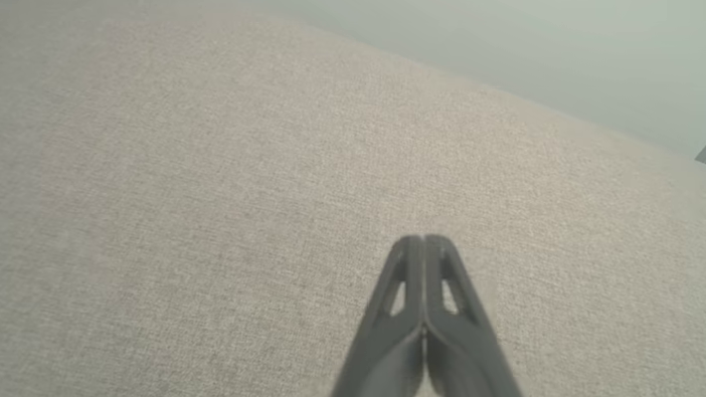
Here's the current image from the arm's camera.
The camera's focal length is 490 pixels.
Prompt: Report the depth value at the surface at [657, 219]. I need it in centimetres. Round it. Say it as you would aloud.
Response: thirty-six centimetres

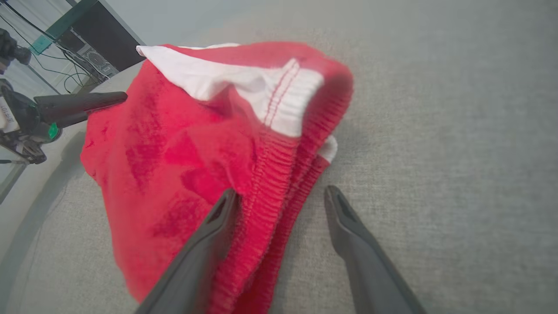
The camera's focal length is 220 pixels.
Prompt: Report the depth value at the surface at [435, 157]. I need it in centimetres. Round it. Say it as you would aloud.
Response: ten centimetres

